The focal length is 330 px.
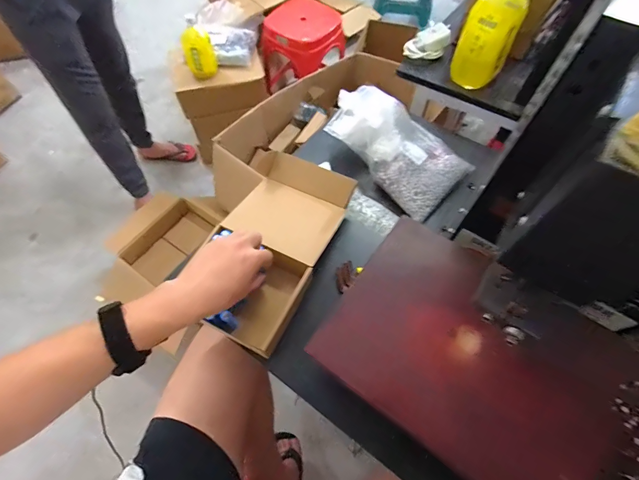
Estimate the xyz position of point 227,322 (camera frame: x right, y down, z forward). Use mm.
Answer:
(-125, 112, 445)

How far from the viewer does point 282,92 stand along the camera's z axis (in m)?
1.193

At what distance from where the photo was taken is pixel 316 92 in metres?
1.252

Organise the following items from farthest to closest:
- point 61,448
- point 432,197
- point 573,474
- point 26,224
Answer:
1. point 26,224
2. point 61,448
3. point 432,197
4. point 573,474

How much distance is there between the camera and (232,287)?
14.96 inches

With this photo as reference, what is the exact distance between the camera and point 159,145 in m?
1.577

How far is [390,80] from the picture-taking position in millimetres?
1270

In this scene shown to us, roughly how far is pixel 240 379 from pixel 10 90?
6.994 feet

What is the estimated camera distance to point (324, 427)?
1068 mm

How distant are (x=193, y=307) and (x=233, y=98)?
1.330 metres

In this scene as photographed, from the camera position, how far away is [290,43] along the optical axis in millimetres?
1407

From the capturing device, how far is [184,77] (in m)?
1.297

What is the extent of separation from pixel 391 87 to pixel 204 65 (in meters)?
0.736

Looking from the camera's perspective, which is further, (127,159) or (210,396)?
(127,159)

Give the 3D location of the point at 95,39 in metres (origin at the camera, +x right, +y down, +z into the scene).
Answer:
(-0.748, -0.668, 1.096)

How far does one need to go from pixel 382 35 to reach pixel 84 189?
1688mm

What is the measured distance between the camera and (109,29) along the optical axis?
1.105 meters

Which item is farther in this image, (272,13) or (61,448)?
(272,13)

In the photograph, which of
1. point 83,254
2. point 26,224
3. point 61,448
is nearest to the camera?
point 61,448

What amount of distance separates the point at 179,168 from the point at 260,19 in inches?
30.29

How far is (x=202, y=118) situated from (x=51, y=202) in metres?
0.765

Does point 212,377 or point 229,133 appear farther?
point 229,133

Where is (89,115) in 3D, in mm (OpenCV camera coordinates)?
(-795, -430, 1133)
